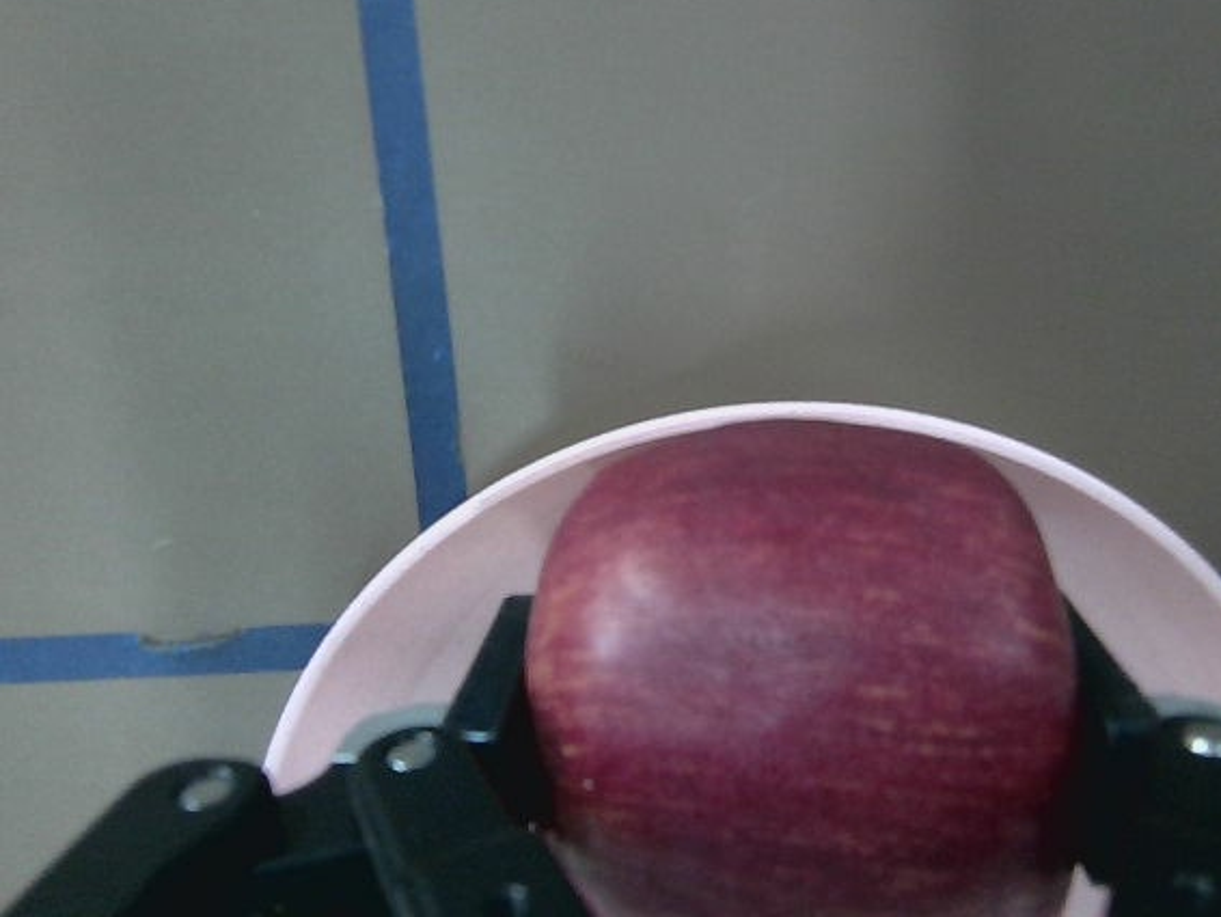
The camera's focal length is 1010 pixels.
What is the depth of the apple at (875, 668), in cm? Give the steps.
True span ≈ 6.7 cm
Endpoints: (527, 668), (1075, 668)
Span in pixels = 1075 - 527 = 548 px
Distance = focal length · true span / span in pixels = 1010 · 6.7 / 548 = 12.3 cm
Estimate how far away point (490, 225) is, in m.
0.186
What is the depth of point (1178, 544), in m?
0.171
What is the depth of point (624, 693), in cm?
11.9
